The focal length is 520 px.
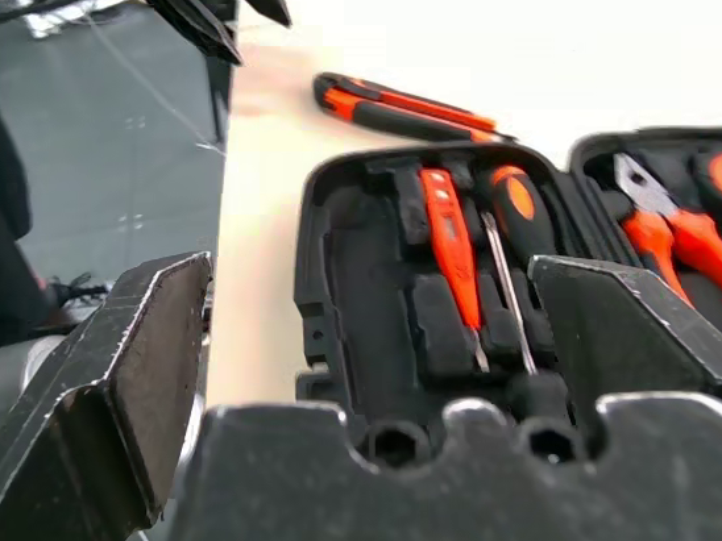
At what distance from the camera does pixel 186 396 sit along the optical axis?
8.4cm

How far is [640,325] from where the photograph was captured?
0.070 m

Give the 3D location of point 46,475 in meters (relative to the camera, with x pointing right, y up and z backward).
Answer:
(-0.033, -0.022, -0.054)

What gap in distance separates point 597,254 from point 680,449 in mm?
222

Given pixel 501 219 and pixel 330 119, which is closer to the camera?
pixel 501 219

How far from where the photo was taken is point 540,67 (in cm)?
41.6

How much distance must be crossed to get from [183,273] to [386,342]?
0.573 feet

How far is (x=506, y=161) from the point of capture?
30.7cm

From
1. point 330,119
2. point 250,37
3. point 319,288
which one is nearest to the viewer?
point 319,288

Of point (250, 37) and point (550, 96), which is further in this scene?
point (250, 37)

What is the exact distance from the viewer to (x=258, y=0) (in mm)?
413

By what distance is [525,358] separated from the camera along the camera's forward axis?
0.229 meters

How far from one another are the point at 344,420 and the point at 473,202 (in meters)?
0.258

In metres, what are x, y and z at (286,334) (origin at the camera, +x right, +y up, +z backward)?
(-0.037, -0.032, -0.261)

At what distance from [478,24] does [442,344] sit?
0.354 metres

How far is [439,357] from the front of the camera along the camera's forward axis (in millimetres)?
228

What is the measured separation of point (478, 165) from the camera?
0.311 metres

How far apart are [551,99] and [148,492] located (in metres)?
0.393

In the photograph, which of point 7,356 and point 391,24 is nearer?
point 7,356

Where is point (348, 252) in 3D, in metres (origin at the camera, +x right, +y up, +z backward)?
(-0.007, 0.010, -0.287)

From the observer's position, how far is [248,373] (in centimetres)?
24.8

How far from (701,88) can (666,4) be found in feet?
0.494

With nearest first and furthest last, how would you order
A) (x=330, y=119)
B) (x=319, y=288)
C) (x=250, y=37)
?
1. (x=319, y=288)
2. (x=330, y=119)
3. (x=250, y=37)
